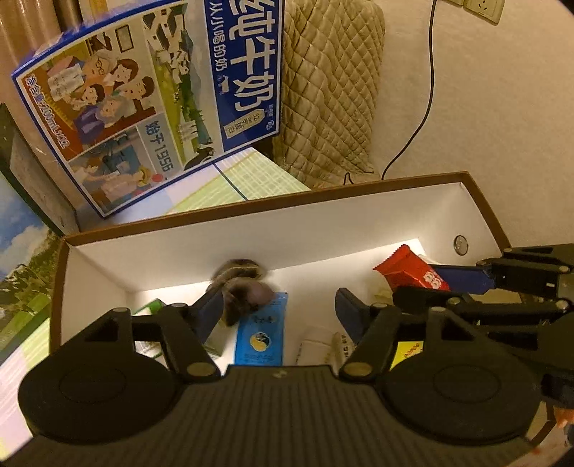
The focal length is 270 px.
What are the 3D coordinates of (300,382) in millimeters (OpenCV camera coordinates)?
(5, 37, 56)

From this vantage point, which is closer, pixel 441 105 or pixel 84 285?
pixel 84 285

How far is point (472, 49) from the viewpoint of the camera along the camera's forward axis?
372 mm

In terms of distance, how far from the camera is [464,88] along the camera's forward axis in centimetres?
45.2

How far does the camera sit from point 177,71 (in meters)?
0.217

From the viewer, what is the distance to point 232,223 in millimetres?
182

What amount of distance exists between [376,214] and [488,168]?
56.7 cm

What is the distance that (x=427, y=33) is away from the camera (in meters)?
0.427

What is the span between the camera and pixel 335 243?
0.248 m

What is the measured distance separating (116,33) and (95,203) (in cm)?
19.8

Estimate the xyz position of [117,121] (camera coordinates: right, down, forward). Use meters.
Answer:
(-0.163, -0.107, 0.216)

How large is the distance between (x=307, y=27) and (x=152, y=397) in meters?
0.477

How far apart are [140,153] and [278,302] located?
219mm

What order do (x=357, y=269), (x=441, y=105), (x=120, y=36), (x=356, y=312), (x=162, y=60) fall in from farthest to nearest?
(x=441, y=105), (x=357, y=269), (x=162, y=60), (x=120, y=36), (x=356, y=312)

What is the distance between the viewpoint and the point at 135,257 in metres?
0.192

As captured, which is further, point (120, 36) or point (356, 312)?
point (120, 36)

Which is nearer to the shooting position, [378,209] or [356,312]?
[356,312]

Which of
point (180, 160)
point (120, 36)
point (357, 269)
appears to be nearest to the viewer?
point (120, 36)

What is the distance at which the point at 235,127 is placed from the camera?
32.2 cm

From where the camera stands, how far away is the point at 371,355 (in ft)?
0.216

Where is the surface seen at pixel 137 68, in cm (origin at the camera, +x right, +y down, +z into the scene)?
(-13.2, -14.7, 18.9)

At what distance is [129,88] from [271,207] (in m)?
0.182

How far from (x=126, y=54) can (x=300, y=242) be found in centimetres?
23.4
